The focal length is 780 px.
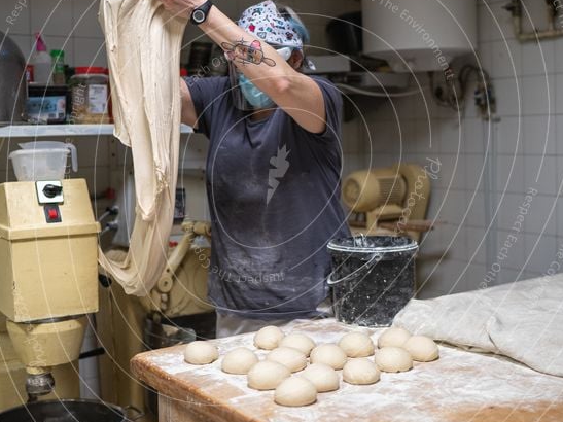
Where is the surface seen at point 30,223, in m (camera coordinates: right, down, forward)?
(-0.58, 0.03, 1.80)

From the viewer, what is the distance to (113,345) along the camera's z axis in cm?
260

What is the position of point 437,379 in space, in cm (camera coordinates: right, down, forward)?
(28, 30, 141)

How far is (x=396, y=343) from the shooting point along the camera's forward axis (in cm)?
158

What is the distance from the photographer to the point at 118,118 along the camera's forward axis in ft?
5.84

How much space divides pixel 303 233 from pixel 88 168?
1091 mm

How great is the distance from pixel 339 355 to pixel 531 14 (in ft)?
6.59

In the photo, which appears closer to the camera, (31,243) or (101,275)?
(31,243)

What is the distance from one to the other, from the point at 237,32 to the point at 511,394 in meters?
0.91

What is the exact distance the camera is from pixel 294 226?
195 centimetres

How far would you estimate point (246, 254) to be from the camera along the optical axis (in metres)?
1.96

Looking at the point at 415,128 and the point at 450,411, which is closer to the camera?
the point at 450,411

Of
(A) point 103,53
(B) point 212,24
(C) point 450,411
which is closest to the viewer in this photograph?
(C) point 450,411

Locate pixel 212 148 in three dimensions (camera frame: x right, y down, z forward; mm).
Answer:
(-178, -161, 2025)

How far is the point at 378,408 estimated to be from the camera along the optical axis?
4.18 feet

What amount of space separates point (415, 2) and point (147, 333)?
1.56 metres

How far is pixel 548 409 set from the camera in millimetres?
1257

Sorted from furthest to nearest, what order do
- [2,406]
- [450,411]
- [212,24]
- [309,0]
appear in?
[309,0], [2,406], [212,24], [450,411]

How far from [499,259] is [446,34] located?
957 mm

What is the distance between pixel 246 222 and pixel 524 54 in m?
1.63

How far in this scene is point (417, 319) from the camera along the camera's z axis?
1.70 metres

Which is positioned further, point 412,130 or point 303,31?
point 412,130

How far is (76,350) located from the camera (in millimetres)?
1879
